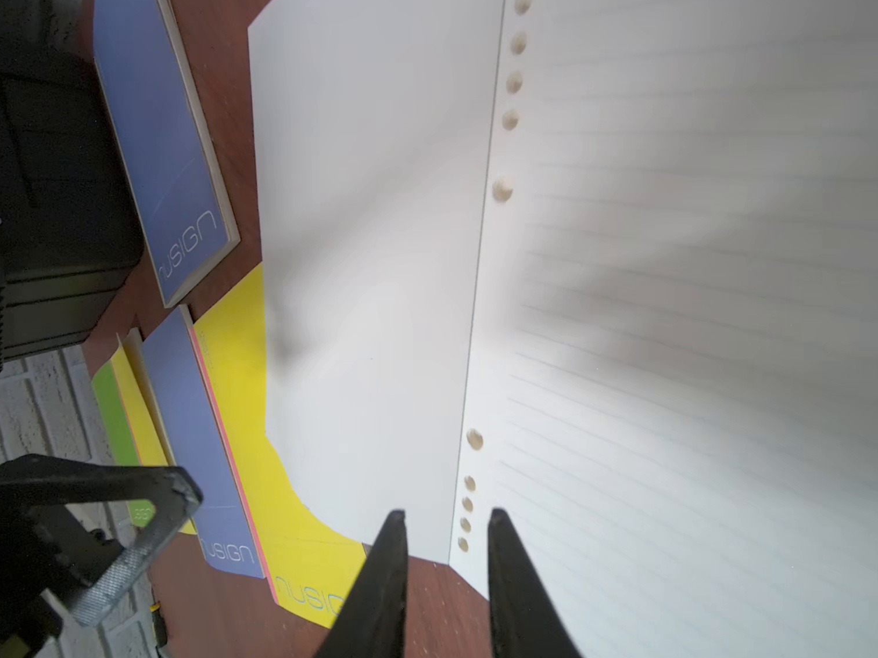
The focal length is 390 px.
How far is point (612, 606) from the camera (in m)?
0.13
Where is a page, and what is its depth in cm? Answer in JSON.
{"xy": [370, 48], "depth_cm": 14.8}
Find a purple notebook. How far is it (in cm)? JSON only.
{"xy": [226, 539], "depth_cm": 34.7}
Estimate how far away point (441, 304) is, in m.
0.15
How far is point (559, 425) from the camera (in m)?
0.13
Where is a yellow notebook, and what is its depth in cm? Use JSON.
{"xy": [312, 561], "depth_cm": 25.2}
